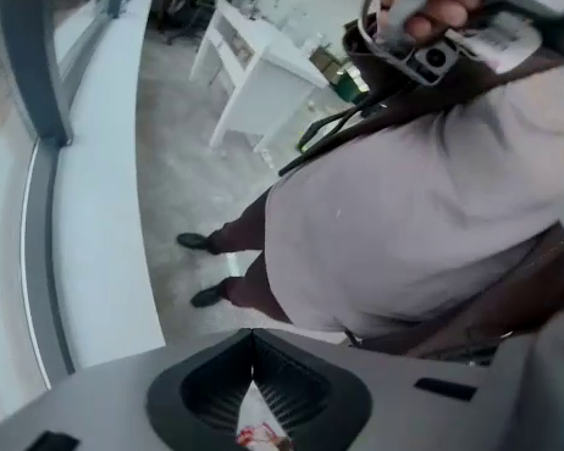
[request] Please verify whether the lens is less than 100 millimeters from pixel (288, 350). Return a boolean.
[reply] true
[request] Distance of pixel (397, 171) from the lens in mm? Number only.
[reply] 235
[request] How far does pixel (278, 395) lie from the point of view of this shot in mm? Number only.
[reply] 74
